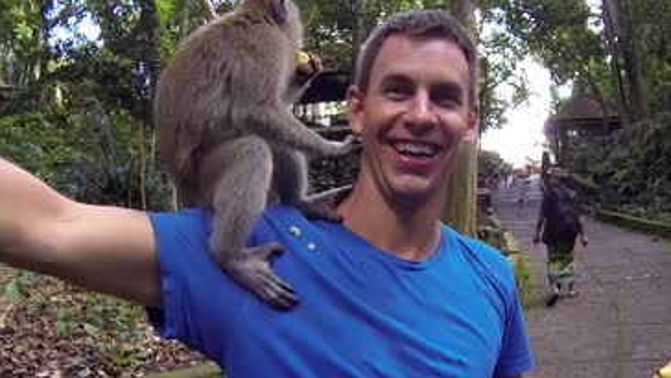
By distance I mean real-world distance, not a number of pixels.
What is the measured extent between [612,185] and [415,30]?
72.8ft

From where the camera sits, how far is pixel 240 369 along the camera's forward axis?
1.45 meters

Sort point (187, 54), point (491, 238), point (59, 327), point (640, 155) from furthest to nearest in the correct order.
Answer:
point (640, 155) → point (491, 238) → point (59, 327) → point (187, 54)

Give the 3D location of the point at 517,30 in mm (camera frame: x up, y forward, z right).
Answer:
(5364, 29332, 6140)

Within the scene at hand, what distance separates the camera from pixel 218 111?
3.14 m

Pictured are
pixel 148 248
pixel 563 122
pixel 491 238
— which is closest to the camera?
pixel 148 248

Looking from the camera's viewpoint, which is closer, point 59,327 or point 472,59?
point 472,59

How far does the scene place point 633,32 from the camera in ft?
83.4

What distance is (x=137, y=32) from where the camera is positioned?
637 inches

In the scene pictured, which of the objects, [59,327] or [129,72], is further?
[129,72]

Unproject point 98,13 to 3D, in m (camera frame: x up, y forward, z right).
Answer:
(3.35, 17.18, -4.50)

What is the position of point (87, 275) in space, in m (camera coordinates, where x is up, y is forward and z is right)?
(-0.14, 1.44, -0.39)

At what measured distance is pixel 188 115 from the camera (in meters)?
3.04

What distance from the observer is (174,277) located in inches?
58.4

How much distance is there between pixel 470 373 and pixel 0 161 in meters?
0.82

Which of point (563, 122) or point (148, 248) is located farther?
point (563, 122)

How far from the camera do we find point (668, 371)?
6.09ft

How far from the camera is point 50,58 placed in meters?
17.4

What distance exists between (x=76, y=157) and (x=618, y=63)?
2161 cm

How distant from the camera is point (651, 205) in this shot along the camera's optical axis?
61.7ft

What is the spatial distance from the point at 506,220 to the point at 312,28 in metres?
7.46

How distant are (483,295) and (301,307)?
14.8 inches

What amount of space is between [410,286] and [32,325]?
18.0 ft
